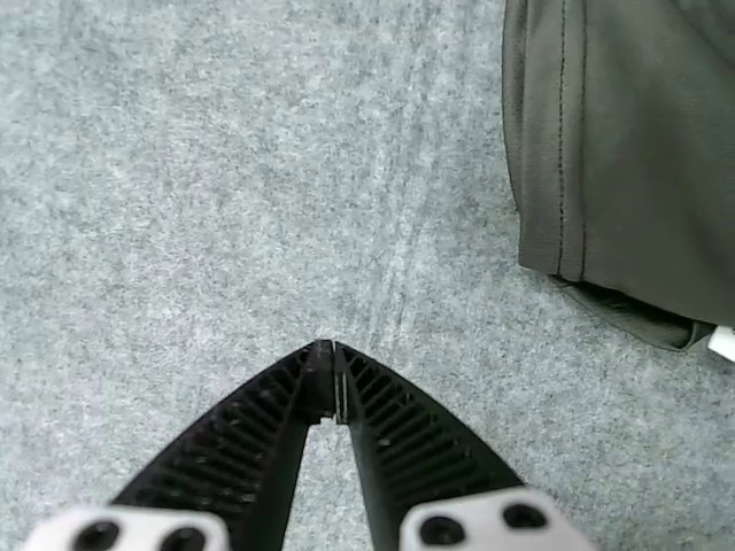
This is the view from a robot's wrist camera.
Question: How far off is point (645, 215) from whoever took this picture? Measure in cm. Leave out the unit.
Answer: 17

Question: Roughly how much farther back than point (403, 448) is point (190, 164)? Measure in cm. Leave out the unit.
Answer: 11

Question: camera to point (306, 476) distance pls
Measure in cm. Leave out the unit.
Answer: 22

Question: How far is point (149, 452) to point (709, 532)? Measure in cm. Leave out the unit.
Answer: 23

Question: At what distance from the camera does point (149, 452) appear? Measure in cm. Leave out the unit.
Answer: 23

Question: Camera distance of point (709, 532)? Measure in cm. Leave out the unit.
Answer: 20

